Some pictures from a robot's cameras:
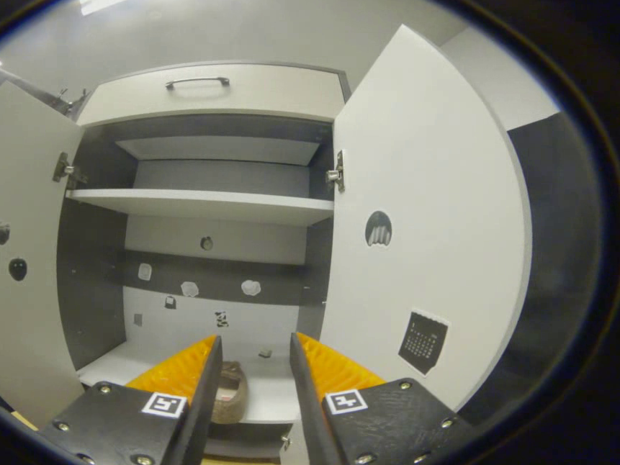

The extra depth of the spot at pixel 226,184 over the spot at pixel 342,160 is 26.7 cm.
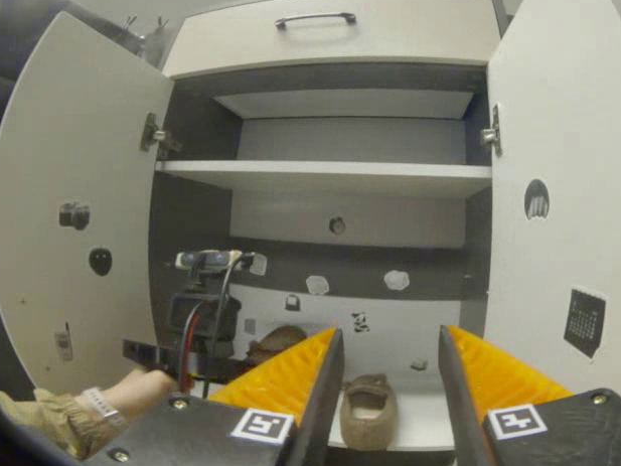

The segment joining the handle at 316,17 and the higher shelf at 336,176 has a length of 25.5 cm.
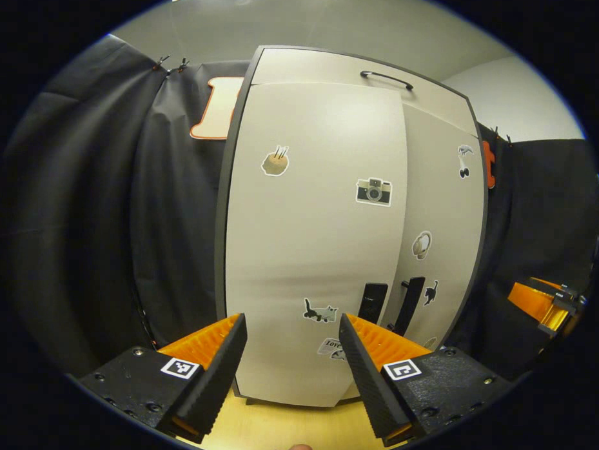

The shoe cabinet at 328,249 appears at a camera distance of 26.1 cm.
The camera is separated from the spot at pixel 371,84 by 30.0 cm.
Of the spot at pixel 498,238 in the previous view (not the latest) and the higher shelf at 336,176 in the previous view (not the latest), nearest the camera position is the spot at pixel 498,238 in the previous view (not the latest).
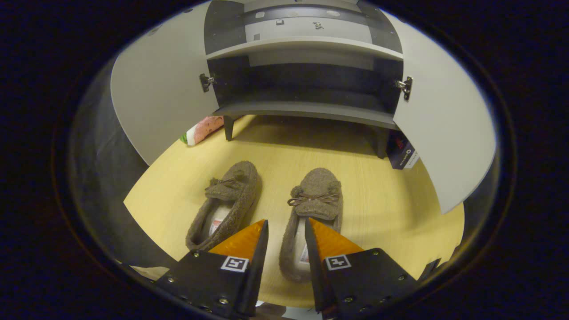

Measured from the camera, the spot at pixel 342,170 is 32.2 cm away.
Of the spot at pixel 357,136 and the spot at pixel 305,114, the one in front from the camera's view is the spot at pixel 305,114.
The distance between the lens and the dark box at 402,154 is 27.2 cm.
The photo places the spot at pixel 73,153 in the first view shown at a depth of 22.6 cm.
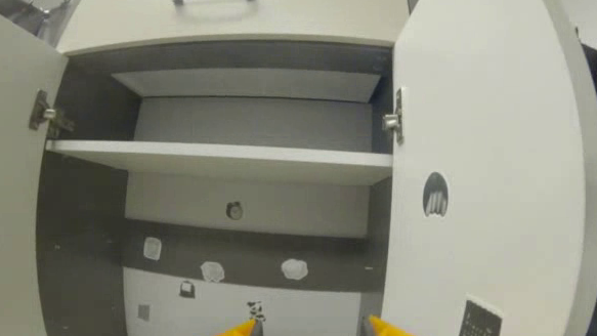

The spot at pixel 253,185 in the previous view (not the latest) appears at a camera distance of 26.3 cm.
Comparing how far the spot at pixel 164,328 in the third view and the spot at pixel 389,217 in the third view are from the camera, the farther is the spot at pixel 164,328 in the third view.
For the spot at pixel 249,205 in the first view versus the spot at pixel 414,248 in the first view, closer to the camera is the spot at pixel 414,248 in the first view.
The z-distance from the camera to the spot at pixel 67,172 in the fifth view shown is 43.1 cm.
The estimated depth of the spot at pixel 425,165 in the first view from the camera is 14.2 cm.
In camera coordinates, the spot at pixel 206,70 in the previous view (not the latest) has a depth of 24.4 cm.
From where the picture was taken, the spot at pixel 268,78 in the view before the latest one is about 56.4 cm away.
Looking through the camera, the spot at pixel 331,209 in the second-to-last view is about 18.0 cm away.
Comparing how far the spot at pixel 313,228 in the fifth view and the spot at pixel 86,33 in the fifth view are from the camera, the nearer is the spot at pixel 86,33 in the fifth view.
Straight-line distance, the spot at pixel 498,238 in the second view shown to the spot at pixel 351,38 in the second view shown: 33.3 cm.
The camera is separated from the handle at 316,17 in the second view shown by 35.0 cm.
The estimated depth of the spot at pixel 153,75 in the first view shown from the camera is 26.9 cm.
